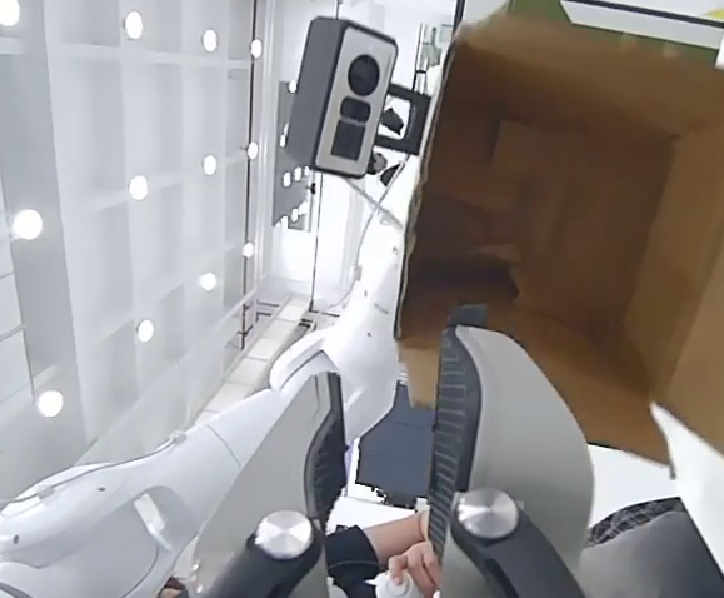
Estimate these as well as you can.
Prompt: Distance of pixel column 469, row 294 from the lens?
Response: 0.22 metres.

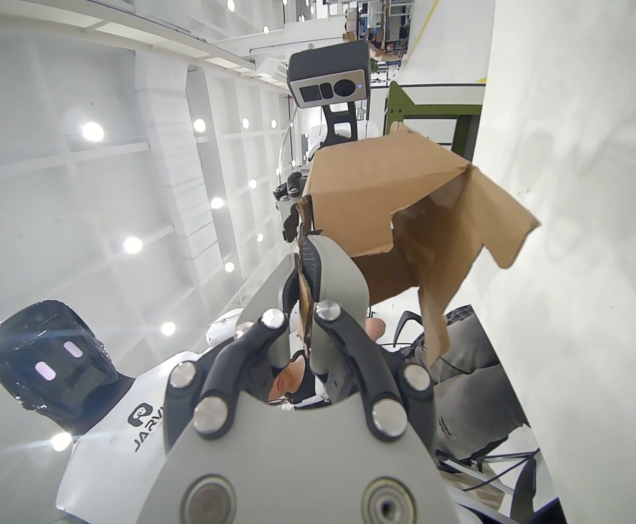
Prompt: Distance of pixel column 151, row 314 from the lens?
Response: 3.87 metres.

